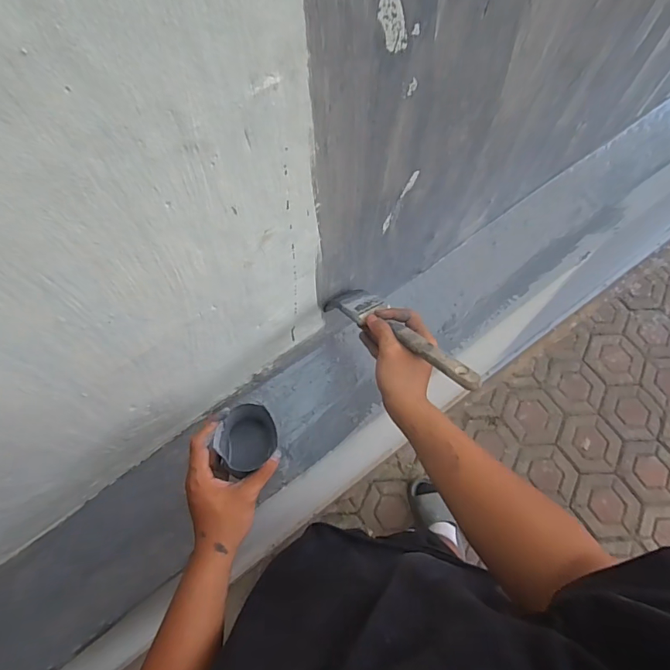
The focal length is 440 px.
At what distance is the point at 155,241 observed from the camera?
1.118 ft

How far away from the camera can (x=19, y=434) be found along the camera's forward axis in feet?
1.348

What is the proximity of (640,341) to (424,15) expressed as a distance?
1673 mm

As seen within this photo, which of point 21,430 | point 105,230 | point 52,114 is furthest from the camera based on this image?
point 21,430

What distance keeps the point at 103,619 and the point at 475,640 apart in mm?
580

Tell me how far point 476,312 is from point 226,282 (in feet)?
1.624

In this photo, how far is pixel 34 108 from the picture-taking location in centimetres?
22.1

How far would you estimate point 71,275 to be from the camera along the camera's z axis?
12.42 inches

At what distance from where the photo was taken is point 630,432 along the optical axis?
1.467 metres

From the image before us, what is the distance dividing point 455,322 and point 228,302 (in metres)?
0.442

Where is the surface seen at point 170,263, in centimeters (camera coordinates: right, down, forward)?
(-14.0, -6.1, 37.0)

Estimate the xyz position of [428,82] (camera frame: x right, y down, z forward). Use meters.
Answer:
(0.085, -0.230, 0.396)

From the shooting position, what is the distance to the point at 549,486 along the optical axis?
141.2cm

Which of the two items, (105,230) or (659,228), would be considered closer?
(105,230)

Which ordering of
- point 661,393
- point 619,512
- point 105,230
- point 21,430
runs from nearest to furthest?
point 105,230
point 21,430
point 619,512
point 661,393

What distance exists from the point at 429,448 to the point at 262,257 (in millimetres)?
272

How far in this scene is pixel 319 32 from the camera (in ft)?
0.944

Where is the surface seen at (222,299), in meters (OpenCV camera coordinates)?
(-0.118, -0.038, 0.456)

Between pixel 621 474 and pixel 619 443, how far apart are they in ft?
0.327

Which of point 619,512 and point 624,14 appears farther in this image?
point 619,512

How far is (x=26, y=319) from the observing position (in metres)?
0.320

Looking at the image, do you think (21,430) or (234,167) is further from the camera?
(21,430)

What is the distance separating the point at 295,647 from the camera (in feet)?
1.137
